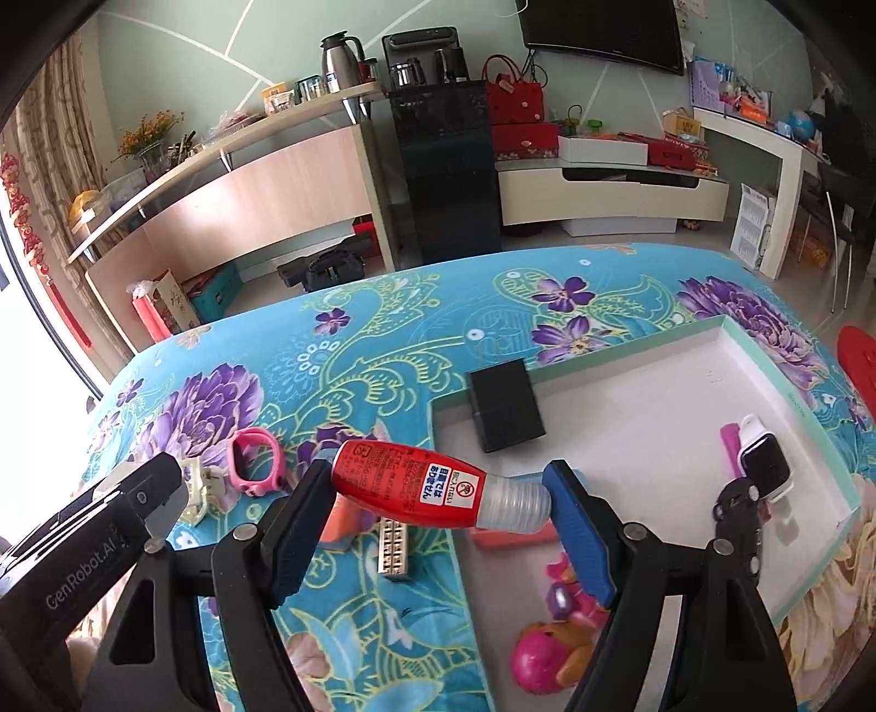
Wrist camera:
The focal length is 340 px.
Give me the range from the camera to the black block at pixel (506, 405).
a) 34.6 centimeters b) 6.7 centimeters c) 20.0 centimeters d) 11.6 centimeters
c) 20.0 centimeters
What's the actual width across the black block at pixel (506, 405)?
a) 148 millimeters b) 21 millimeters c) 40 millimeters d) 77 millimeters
c) 40 millimeters
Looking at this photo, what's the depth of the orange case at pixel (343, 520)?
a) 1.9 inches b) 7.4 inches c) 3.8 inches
b) 7.4 inches
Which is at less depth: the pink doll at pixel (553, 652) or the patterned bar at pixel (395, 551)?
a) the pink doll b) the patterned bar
a) the pink doll
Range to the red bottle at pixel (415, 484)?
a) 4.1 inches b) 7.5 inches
a) 4.1 inches
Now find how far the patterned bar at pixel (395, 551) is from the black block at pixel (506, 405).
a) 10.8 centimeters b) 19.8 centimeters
a) 10.8 centimeters
